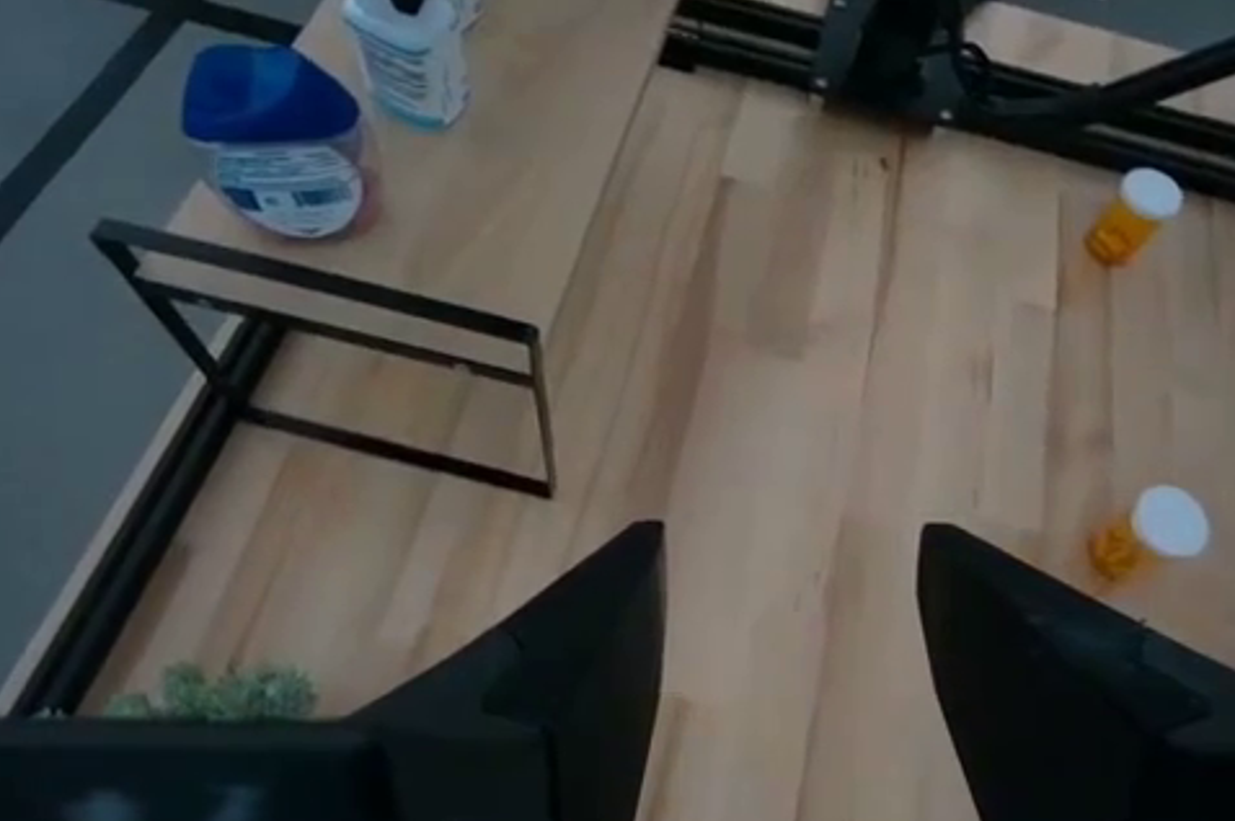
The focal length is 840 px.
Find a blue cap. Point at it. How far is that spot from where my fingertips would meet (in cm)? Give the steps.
Where the fingertips would meet: pixel (807, 569), depth ≈ 11.0 cm
Blue cap: pixel (262, 96), depth ≈ 33.9 cm
Forward = object depth - fingertip depth = 33.9 - 11.0 = 22.9 cm
Right of the fingertips ≈ -20.1 cm
Down from the fingertips ≈ -15.3 cm
Straight-line distance = √(forward² + right² + down²) = √(22.9² + (-20.1)² + (-15.3)²) = 34.1 cm
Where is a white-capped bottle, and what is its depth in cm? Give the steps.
Pixel: (409, 42)
Edge pixels: (361, 50), (459, 19)
Size in pixels = √((459 - 361)² + (50 - 19)²) = 103 px
Physical size ≈ 5.1 cm
Depth = focal length · physical size / size in pixels = 840 · 5.1 / 103 = 41.6 cm
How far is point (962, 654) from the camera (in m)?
0.09
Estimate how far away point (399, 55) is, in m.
0.41
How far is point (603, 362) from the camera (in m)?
0.57
